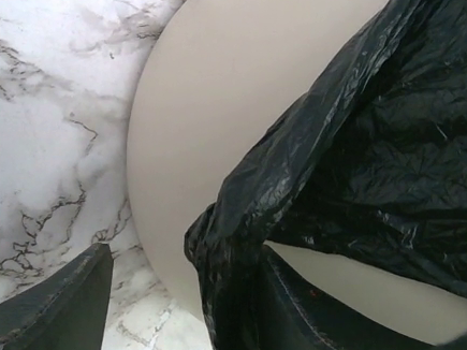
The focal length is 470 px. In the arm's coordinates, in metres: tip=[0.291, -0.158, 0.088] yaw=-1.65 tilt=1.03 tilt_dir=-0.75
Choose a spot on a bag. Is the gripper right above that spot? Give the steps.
Bag: pixel (453, 168)
Where the gripper would land: (59, 222)
Gap right in the image ≈ 0.023 m
Gap up in the image ≈ 0.031 m
Image right, in the arm's axes = (cos(yaw), sin(yaw)) = (cos(-1.65), sin(-1.65)) = (-0.079, -0.997)
Image up, in the arm's axes = (-sin(yaw), cos(yaw)) = (0.997, -0.079)
Move = gap right · image right + gap up · image up = 0.023 · (-0.079, -0.997) + 0.031 · (0.997, -0.079) = (0.029, -0.025) m
Target = tip + move = (0.291, -0.158) + (0.029, -0.025) = (0.320, -0.183) m
Length of the move = √(0.029² + (-0.025)²) = 0.038 m
Lined up (within 0.02 m)? 0.038 ≥ 0.02, so no
